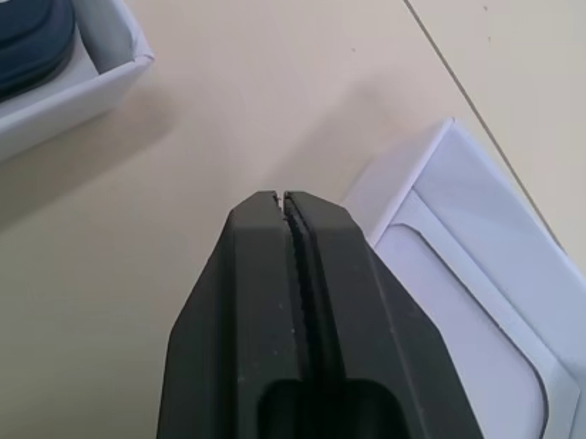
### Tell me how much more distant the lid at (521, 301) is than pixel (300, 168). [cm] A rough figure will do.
3cm

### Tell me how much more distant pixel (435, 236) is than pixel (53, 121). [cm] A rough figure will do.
7cm

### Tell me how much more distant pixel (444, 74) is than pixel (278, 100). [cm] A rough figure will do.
5cm

